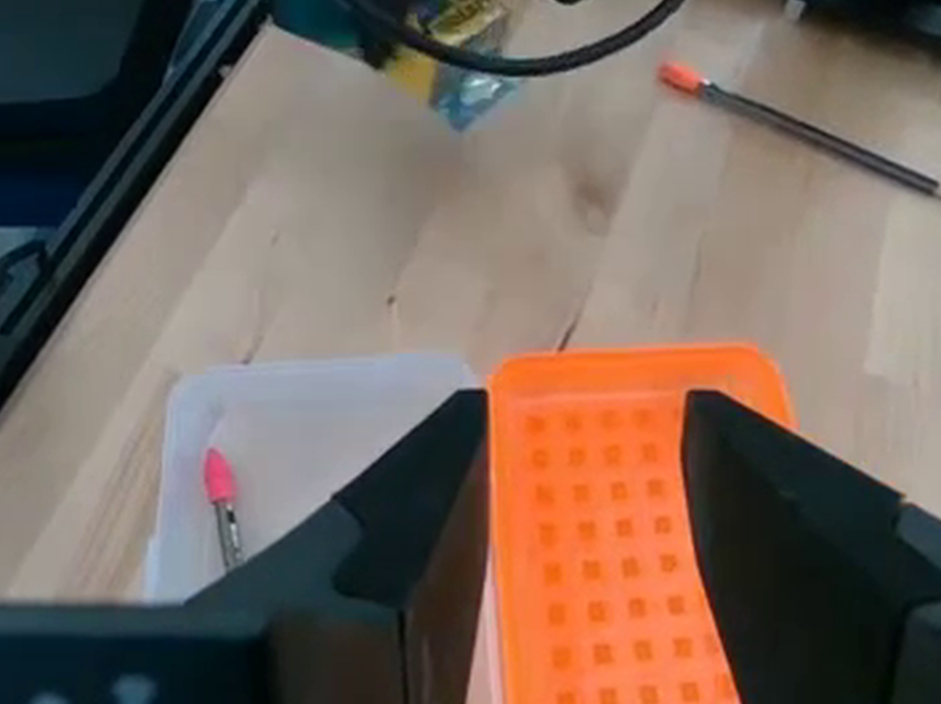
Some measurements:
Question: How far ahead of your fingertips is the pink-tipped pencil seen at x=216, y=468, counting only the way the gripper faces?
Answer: 237 millimeters

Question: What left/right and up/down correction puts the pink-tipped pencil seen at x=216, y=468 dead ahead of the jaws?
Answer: 134 millimeters left; 147 millimeters down

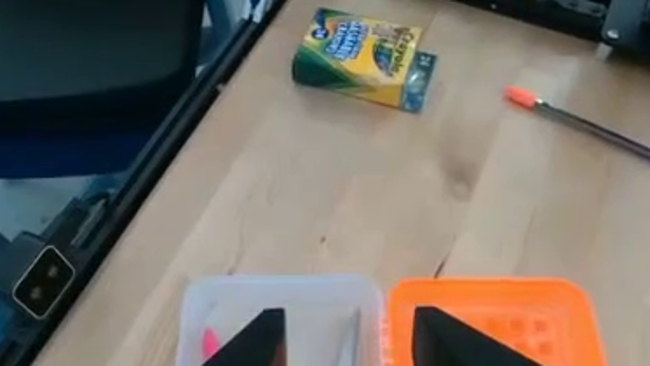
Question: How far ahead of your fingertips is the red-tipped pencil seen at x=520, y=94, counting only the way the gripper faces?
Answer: 412 millimeters

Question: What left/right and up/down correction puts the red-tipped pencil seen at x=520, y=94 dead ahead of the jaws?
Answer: 180 millimeters right; 3 millimeters up

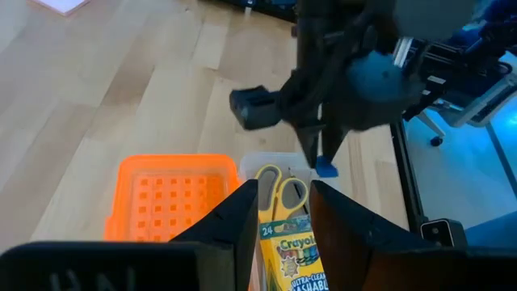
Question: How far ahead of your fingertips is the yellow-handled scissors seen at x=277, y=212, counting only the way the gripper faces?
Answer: 186 millimeters

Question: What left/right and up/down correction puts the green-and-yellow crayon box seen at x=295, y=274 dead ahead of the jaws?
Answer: 26 millimeters right; 163 millimeters down

